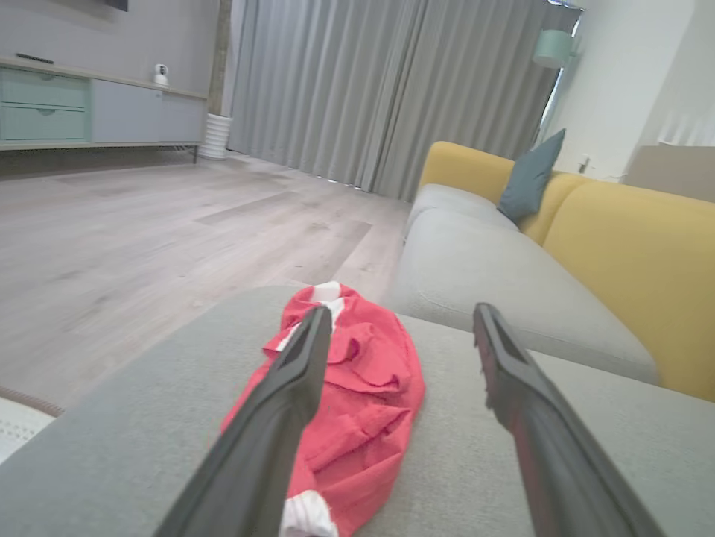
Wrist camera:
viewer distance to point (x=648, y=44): 1.741 meters
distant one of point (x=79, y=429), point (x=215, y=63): Point (x=215, y=63)
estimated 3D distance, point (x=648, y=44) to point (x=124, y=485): 2.609 meters
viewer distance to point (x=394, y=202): 3.546 meters
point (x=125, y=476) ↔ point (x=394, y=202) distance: 3.433 meters
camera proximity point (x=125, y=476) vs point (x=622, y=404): Point (x=125, y=476)
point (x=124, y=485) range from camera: 0.237 meters
